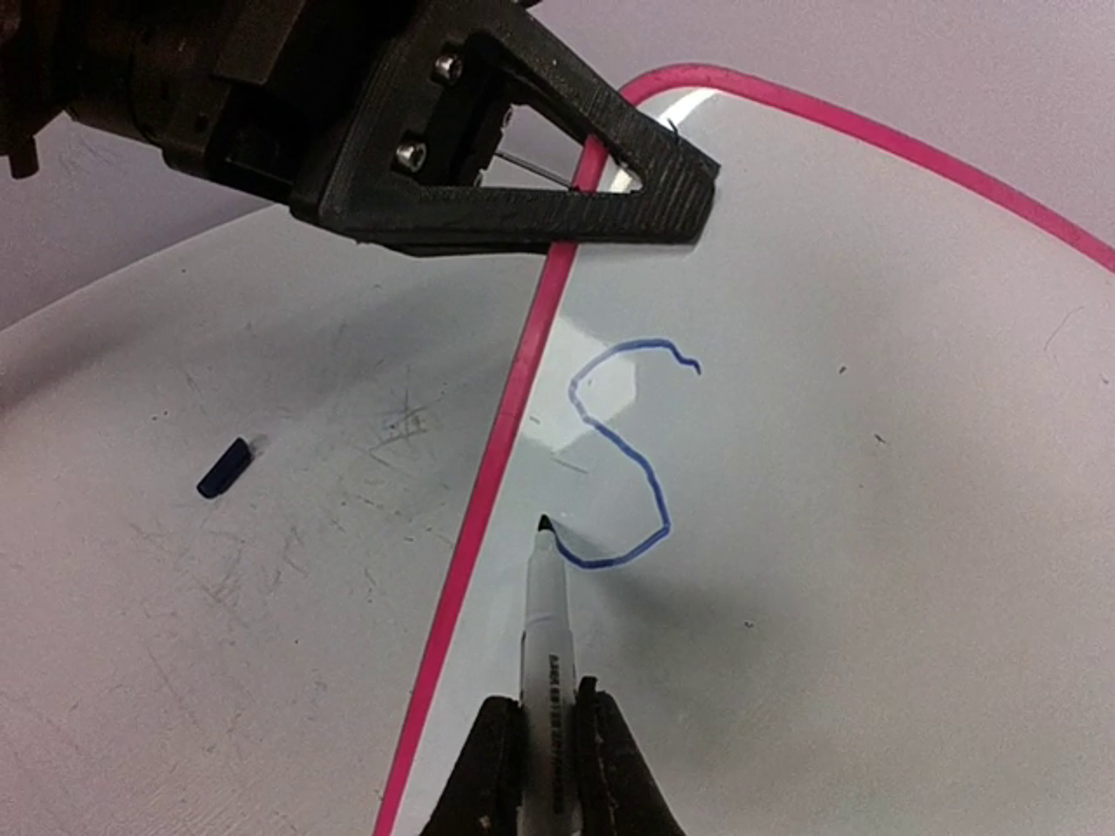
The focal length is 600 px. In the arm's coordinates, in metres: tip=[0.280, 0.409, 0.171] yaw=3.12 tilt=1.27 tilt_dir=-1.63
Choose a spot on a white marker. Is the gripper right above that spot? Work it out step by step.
White marker: pixel (546, 636)
Spot straight below the gripper: (557, 719)
Error right in the image ≈ -0.002 m
Error up in the image ≈ 0.016 m
Image right, in the arm's axes = (cos(yaw), sin(yaw)) = (cos(3.12), sin(3.12)) = (-1.000, 0.022)
Image up, in the arm's axes = (-sin(yaw), cos(yaw)) = (-0.022, -1.000)
Move = error right · image right + error up · image up = -0.002 · (-1.000, 0.022) + 0.016 · (-0.022, -1.000) = (0.002, -0.016) m
New position = tip + move = (0.280, 0.409) + (0.002, -0.016) = (0.282, 0.393) m
Distance to move = √(0.002² + (-0.016)²) = 0.016 m
Lined up (within 0.02 m)? 0.016 < 0.02, so yes
